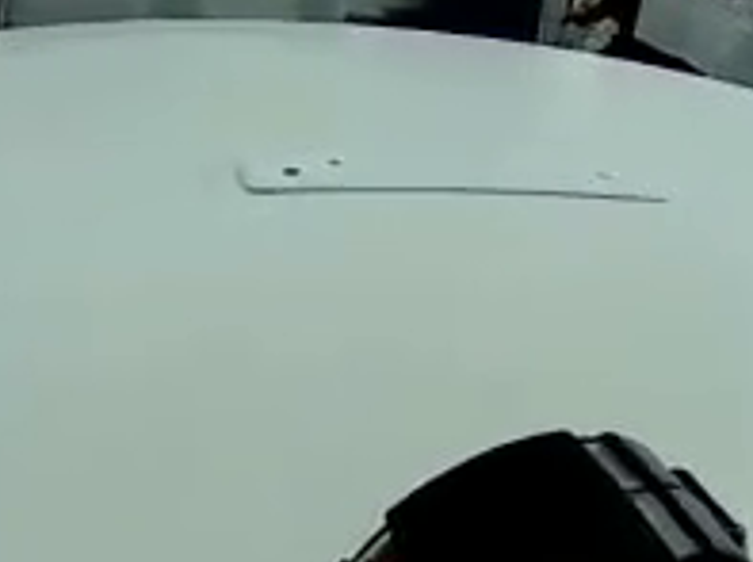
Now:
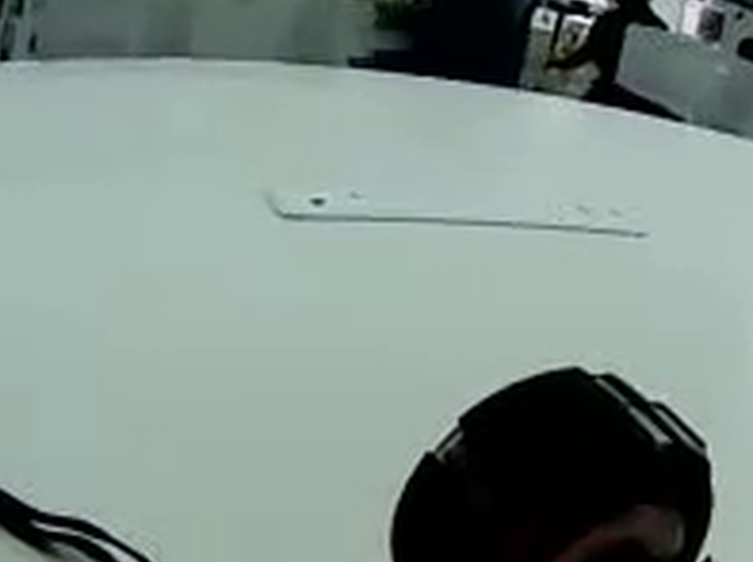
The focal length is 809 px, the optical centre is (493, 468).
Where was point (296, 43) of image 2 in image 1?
[302, 1]
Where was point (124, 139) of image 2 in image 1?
[86, 109]
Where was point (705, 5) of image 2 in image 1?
out of view
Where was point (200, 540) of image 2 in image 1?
out of view
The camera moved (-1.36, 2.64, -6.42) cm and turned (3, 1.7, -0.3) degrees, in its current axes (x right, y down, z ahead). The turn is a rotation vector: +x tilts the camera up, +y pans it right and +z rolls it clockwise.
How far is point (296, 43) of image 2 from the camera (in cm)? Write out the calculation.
Match in image 1: (302, 1)
Lens distortion: too large to triangulate
Depth ≈ 99.4 cm
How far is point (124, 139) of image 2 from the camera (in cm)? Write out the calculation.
Match in image 1: (86, 109)
Lens distortion: too large to triangulate
Depth ≈ 56.6 cm
